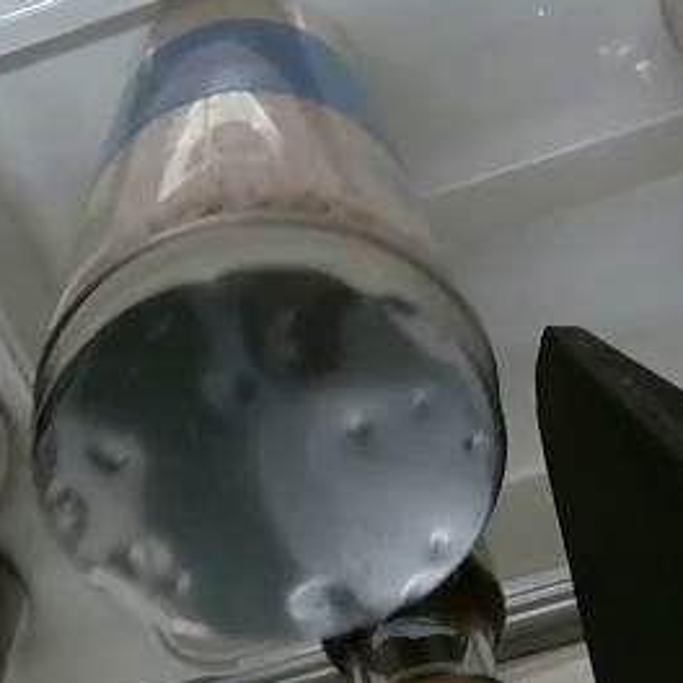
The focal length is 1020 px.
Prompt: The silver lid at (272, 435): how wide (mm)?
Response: 54 mm

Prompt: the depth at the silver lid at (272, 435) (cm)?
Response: 11.7 cm

